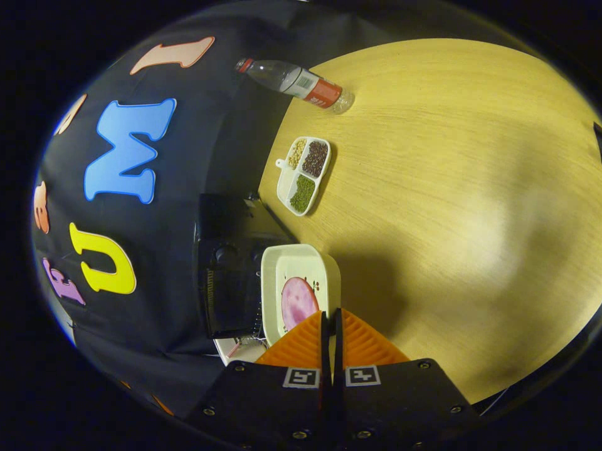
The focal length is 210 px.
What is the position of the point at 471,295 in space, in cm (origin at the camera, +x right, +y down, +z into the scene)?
(15.5, 7.5, 12.3)

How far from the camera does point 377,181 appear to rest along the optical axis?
0.24 m

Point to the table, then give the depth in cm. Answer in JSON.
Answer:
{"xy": [458, 188], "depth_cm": 14.6}

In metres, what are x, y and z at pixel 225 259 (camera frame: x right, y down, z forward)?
(-0.128, 0.062, 0.315)

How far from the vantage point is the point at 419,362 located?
54 mm

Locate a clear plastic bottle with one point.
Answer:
(295, 80)

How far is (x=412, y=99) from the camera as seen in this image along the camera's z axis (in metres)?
0.18

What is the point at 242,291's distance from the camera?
0.39m

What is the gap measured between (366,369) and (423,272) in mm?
156

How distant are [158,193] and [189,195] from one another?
0.10 meters

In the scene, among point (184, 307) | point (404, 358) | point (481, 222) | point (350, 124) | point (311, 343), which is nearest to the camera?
point (404, 358)

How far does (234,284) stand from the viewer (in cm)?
36.5

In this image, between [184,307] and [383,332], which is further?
[184,307]

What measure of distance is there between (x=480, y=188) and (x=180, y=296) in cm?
88.1

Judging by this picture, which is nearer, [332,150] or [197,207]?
[332,150]

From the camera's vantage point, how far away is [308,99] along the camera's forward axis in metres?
0.26

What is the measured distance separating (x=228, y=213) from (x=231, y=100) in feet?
1.25

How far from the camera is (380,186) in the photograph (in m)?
0.23

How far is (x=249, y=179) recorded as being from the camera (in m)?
0.60
